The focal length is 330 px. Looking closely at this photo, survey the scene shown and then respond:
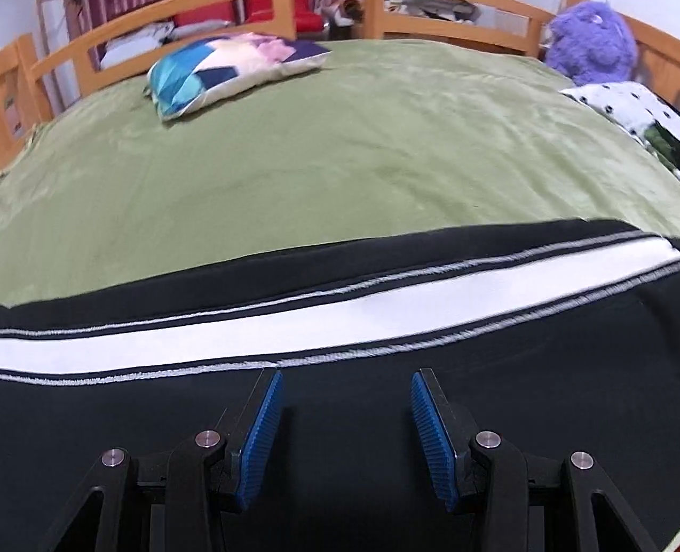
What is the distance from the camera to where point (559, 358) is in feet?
0.519

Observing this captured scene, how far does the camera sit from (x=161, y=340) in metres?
0.183

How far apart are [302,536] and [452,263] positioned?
16.9 centimetres

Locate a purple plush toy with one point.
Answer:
[592,44]

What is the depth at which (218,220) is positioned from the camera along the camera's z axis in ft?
0.918

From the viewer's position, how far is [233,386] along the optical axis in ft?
0.528

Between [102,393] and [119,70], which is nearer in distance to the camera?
[102,393]

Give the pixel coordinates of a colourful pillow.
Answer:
(229,63)

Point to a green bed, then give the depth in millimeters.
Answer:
[341, 153], 351 millimeters

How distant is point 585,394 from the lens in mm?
138

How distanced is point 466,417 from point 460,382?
76mm

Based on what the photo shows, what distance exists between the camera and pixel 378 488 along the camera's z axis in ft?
0.387

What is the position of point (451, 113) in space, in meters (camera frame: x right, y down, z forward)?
(0.171, -0.257, 0.450)

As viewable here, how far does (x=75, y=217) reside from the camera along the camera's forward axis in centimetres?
30.9

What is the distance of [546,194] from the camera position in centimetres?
30.7

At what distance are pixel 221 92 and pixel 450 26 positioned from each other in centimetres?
87.4

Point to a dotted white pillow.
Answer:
(672, 148)

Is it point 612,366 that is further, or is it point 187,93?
point 187,93

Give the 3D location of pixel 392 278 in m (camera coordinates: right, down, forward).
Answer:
(0.031, 0.001, 0.193)

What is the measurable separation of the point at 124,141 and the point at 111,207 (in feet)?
0.753

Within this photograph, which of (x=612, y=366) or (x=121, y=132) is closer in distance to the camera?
(x=612, y=366)
